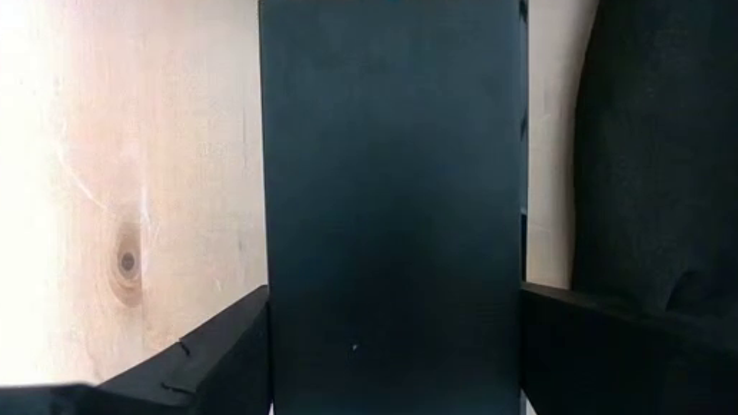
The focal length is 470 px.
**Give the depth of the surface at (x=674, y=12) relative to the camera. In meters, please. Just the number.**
0.125

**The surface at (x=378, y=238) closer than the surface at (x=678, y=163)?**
Yes

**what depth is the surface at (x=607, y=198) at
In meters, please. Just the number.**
0.128

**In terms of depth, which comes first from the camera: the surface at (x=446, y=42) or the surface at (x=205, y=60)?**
surface at (x=446, y=42)

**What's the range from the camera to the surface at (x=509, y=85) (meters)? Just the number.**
0.087

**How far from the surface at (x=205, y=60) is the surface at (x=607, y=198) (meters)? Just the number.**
0.121

